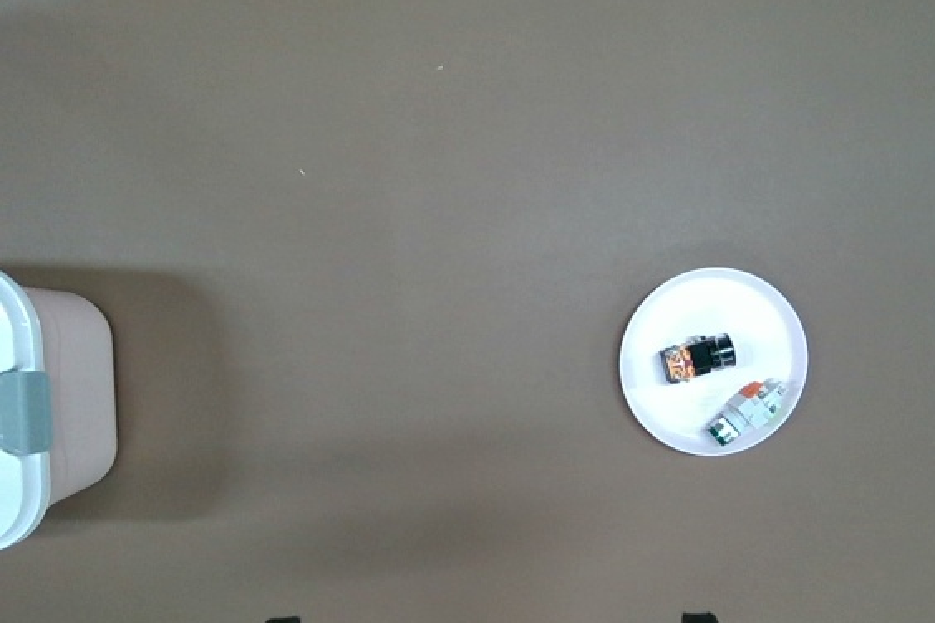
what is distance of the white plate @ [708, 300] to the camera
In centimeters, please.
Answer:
63.4
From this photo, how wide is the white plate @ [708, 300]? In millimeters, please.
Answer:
184
